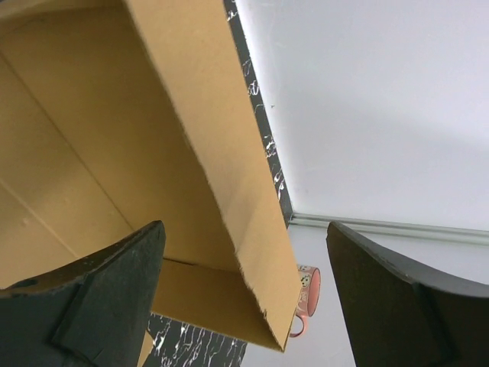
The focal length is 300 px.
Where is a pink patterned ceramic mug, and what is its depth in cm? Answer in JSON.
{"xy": [309, 274], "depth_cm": 52.7}
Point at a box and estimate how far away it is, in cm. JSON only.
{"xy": [130, 130], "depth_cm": 20.8}
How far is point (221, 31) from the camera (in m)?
0.130
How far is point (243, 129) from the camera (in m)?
0.154
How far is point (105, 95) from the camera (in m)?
0.193
